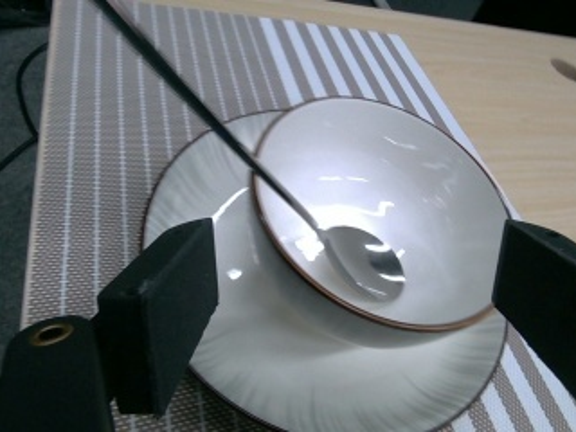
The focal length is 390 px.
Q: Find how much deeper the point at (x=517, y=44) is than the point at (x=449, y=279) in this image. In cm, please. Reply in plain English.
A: From the viewpoint, the point at (x=517, y=44) is farther than the point at (x=449, y=279) by approximately 29.2 cm.
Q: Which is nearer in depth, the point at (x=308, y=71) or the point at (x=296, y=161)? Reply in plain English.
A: Comparing the point at (x=308, y=71) with the point at (x=296, y=161), the nearer to the camera is the point at (x=296, y=161).
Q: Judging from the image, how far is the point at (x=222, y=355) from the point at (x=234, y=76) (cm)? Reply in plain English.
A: Between the point at (x=222, y=355) and the point at (x=234, y=76), the distance is 21.1 cm.
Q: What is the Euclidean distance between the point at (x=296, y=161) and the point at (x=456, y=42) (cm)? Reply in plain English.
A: In the real scene, the point at (x=296, y=161) and the point at (x=456, y=42) are separated by 35.4 cm, point to point.
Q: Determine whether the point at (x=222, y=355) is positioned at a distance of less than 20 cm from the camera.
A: Yes
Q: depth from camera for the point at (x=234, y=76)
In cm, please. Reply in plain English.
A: The image puts the point at (x=234, y=76) at a depth of 29.8 cm.
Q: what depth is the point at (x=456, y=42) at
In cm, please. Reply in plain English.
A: Looking through the camera, the point at (x=456, y=42) is about 42.6 cm away.
